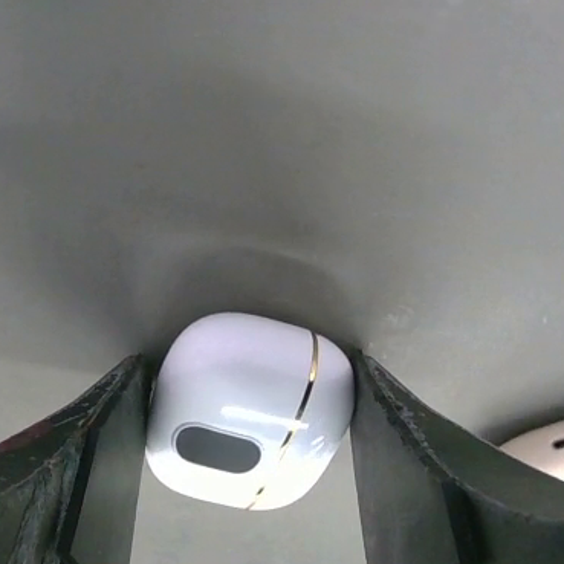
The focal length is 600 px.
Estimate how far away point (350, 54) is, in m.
0.108
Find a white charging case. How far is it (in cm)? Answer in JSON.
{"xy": [252, 399], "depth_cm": 12.7}
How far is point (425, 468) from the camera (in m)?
0.084
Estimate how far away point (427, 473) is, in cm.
8.3
